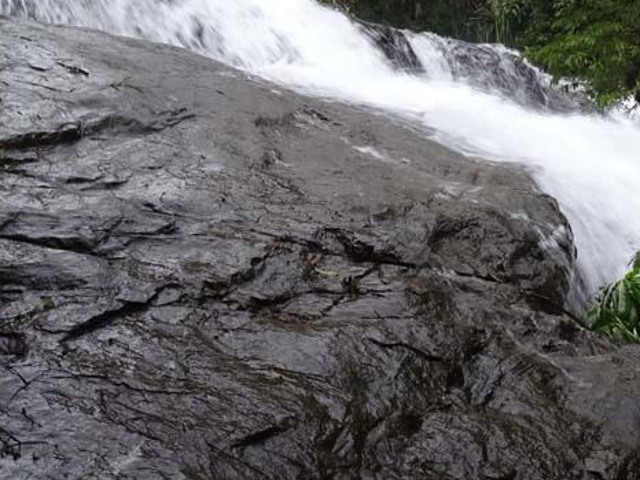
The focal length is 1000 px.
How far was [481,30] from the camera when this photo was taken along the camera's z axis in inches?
774

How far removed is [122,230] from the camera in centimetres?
434

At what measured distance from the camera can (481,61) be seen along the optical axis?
13117 mm

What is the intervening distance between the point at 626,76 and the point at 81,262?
8.76 m

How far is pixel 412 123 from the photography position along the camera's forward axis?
7849 millimetres

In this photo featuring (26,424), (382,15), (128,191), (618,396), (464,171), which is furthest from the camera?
(382,15)

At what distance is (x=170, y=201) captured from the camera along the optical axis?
15.4 feet

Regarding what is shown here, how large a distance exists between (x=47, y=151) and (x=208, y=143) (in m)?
0.88

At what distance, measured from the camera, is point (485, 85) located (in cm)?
1278

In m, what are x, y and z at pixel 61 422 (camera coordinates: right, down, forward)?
(-0.75, 0.53, 3.07)

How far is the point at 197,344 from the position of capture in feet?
11.9

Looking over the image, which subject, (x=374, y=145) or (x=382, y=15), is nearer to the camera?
(x=374, y=145)

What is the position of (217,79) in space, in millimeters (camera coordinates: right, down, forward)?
(-698, -1113, 6931)

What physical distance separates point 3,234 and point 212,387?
1272 mm

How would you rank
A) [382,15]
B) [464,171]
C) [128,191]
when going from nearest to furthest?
1. [128,191]
2. [464,171]
3. [382,15]

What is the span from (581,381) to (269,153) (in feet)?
7.96

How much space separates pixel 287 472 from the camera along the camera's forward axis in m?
3.09

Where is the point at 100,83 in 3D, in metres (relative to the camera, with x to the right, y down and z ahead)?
(-1.29, -0.93, 6.03)

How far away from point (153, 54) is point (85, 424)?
455 centimetres

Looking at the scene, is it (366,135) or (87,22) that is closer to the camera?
(366,135)

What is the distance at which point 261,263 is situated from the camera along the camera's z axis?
4.30m

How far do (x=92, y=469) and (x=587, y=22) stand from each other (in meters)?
9.74

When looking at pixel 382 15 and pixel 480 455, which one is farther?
pixel 382 15
